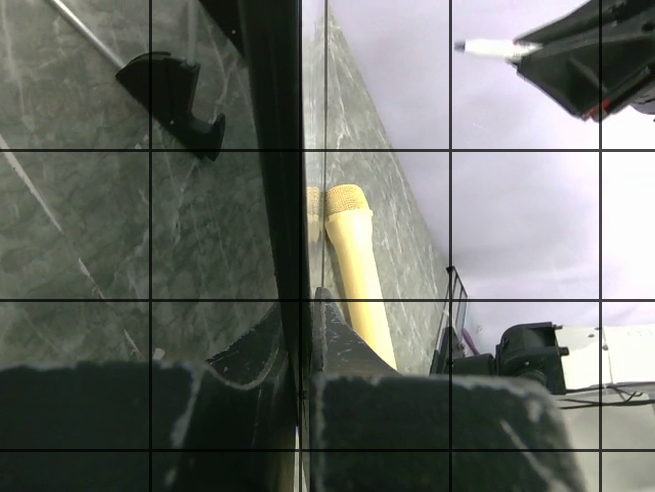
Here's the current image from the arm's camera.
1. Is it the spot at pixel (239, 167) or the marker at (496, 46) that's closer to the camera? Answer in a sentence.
That would be the marker at (496, 46).
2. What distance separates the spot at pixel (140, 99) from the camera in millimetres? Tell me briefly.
Roughly 245 millimetres.
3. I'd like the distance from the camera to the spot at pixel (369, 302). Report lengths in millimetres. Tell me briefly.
369 millimetres from the camera.
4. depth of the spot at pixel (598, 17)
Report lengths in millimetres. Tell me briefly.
Somewhere near 268 millimetres.
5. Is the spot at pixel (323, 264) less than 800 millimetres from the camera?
yes
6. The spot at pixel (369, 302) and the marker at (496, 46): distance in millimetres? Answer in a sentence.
They're about 224 millimetres apart.
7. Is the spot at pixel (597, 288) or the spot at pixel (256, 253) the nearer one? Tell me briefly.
The spot at pixel (256, 253), it seems.
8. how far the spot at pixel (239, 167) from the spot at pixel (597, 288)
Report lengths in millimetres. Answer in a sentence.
That's roughly 722 millimetres.
